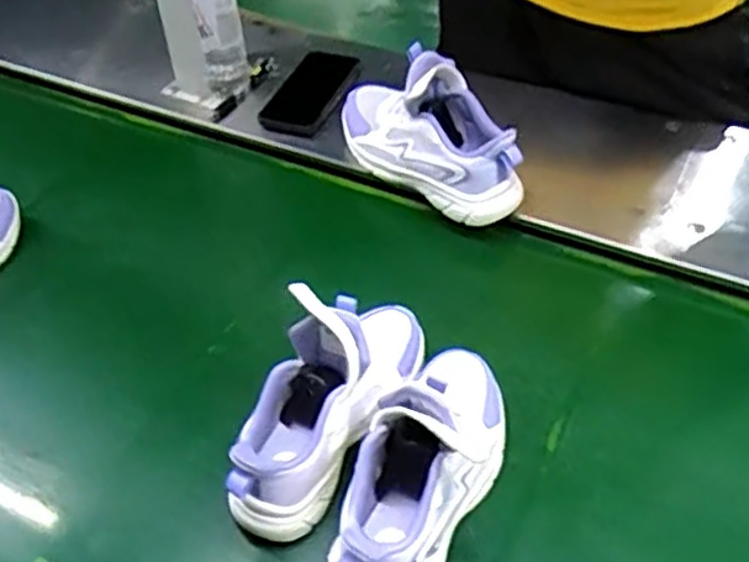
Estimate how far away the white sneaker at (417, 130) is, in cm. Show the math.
Opposite edges: (367, 83), (495, 223)
Physical size parallel to the image plane ≈ 20.5 cm
Size in the image = sqrt((495 - 367)^2 + (223 - 83)^2) = 190 px
Focal length ≈ 790 px
Distance = focal length * physical size / size in the image = 790 * 20.5 / 190 = 85.2 cm
